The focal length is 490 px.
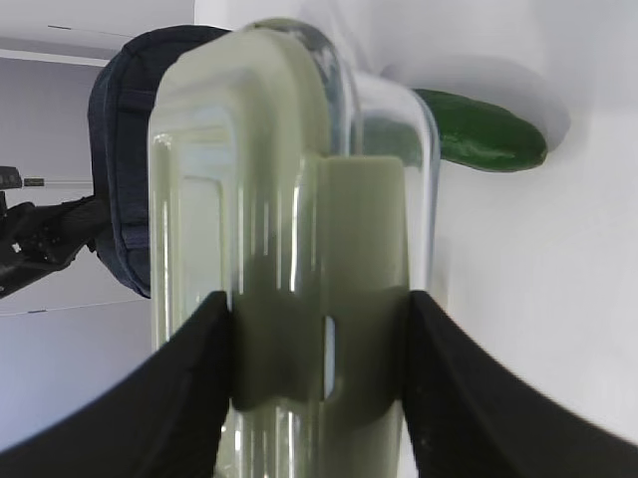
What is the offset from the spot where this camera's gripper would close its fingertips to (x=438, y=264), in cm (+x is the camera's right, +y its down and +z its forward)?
(8.4, 0.5, 22.6)

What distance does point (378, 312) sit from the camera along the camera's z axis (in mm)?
102

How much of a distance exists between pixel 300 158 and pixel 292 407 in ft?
0.17

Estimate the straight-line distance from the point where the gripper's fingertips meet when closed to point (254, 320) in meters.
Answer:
0.02

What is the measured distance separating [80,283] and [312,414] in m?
1.17

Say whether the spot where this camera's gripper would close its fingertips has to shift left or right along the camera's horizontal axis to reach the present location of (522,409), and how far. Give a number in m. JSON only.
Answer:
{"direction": "right", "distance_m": 0.030}

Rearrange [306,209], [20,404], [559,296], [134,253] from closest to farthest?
1. [306,209]
2. [559,296]
3. [134,253]
4. [20,404]

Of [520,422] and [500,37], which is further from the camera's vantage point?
[500,37]

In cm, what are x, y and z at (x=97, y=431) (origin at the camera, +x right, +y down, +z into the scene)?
(-3.0, 2.8, 6.5)

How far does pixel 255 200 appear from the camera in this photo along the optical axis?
10.4 centimetres

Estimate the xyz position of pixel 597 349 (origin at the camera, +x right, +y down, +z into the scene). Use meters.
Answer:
(0.141, 0.065, 0.251)

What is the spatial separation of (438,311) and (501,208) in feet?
0.70

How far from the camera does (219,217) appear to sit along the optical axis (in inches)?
4.80

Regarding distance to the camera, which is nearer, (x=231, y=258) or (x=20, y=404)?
(x=231, y=258)

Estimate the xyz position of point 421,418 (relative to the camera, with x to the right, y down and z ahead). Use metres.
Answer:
(0.020, 0.039, 0.097)

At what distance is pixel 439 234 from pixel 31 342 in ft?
3.59

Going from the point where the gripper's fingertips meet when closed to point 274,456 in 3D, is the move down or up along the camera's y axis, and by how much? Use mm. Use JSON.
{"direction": "down", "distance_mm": 24}

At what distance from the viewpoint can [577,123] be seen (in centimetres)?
25.6

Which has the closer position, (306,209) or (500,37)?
(306,209)

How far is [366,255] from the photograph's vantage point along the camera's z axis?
0.10 metres

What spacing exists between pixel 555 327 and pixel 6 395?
1.23 meters

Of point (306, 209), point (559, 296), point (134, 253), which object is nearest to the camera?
point (306, 209)

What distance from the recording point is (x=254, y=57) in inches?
4.34

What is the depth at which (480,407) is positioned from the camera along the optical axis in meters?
0.07

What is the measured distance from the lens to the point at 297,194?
0.321 ft

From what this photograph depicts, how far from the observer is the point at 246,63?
0.11 m
